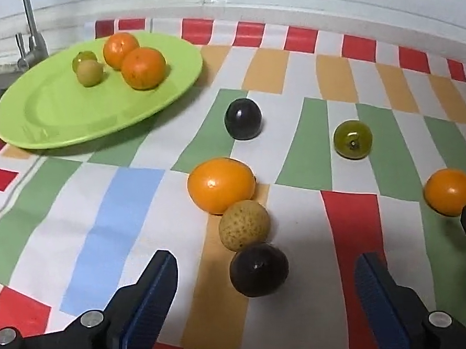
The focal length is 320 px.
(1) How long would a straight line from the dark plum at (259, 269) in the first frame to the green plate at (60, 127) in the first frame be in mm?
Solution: 207
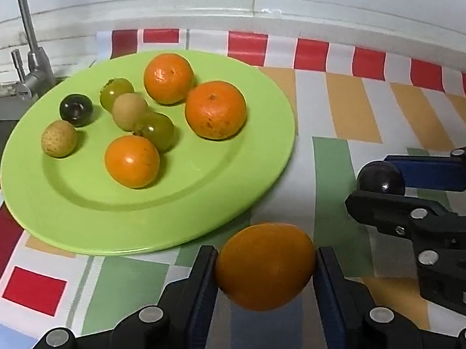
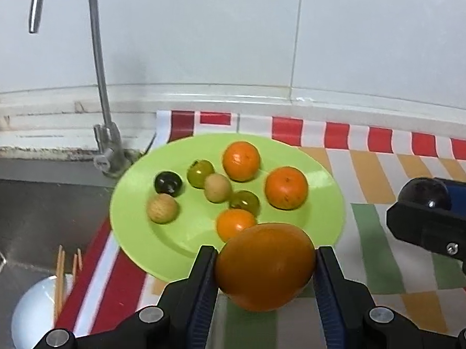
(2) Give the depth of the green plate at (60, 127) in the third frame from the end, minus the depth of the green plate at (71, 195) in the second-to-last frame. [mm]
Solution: 54
